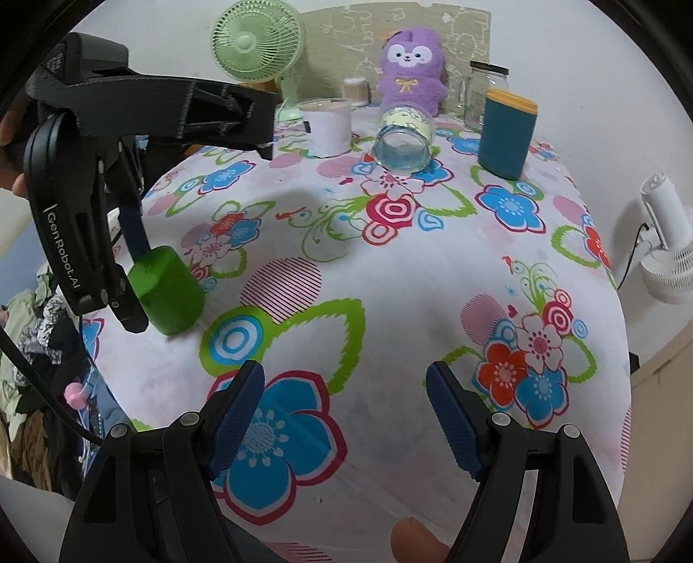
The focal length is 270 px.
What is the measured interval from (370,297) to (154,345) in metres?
0.165

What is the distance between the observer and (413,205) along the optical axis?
23.0 centimetres

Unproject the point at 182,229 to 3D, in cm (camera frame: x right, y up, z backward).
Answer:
(-18.5, 7.5, -25.6)

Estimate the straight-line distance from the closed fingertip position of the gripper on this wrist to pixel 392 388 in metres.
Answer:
0.028

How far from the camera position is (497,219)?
0.696 ft

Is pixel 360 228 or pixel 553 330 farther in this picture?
pixel 360 228

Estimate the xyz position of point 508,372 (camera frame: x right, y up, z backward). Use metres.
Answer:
(0.094, -0.045, -0.129)

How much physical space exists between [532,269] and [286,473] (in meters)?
0.217

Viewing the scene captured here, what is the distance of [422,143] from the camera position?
234 mm

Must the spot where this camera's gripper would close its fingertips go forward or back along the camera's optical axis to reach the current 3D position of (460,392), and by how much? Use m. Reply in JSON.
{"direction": "back", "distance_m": 0.043}

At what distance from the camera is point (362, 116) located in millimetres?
447

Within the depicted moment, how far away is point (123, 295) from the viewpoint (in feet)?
0.371

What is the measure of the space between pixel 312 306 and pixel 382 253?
0.218 feet

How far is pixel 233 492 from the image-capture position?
0.335ft

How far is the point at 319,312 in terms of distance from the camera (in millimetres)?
169

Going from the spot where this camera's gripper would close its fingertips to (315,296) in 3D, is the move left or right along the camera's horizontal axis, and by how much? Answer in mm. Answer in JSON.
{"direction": "left", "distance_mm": 20}

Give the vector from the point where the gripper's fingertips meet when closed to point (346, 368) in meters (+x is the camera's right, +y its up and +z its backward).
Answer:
(0.000, -0.004, -0.015)

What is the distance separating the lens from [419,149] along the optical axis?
0.241 meters

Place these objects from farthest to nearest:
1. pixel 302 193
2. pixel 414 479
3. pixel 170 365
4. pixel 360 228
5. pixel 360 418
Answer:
1. pixel 302 193
2. pixel 360 228
3. pixel 170 365
4. pixel 360 418
5. pixel 414 479

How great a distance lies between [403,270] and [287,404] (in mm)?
116

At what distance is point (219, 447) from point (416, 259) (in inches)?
6.67

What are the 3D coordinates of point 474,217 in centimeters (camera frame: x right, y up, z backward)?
(11.7, 7.1, -21.5)

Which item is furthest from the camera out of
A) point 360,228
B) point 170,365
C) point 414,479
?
point 360,228

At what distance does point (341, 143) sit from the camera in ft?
1.011

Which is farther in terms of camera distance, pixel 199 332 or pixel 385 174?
pixel 385 174

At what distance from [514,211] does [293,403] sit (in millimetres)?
259
